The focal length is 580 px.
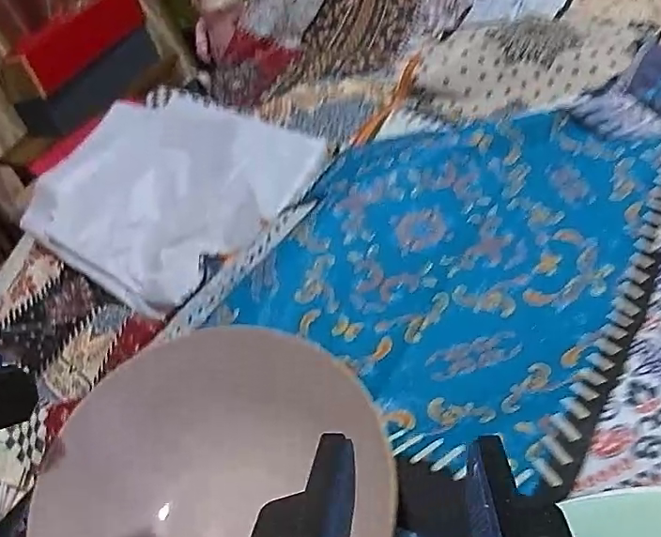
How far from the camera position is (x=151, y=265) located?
2.173 ft

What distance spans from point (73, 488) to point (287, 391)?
0.346 feet

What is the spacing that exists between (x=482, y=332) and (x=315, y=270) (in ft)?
0.328

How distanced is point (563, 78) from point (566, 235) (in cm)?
29.3

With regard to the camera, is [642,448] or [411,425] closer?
[642,448]

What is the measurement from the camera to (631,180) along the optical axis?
0.298 meters

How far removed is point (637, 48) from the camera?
495mm

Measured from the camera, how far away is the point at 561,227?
11.62 inches

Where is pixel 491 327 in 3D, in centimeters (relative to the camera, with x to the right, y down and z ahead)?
(7.5, 2.7, 26.5)

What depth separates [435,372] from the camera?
0.843 feet

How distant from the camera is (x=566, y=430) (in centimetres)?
20.5

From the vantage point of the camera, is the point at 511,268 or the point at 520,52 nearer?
the point at 511,268

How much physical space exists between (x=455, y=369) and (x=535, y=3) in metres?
0.556

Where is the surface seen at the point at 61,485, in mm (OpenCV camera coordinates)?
(-118, 89, 218)

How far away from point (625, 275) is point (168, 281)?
49.2 cm

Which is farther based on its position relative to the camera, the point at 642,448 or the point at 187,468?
the point at 187,468

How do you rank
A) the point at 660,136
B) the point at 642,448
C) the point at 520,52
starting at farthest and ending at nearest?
1. the point at 520,52
2. the point at 660,136
3. the point at 642,448

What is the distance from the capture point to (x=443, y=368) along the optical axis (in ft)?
0.842

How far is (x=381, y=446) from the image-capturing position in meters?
0.186

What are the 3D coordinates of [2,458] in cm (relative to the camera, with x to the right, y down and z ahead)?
(-37.2, 19.9, 54.8)

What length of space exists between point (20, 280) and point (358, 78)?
0.556m

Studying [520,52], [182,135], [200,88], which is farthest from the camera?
[200,88]

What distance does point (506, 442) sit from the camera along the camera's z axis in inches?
8.41
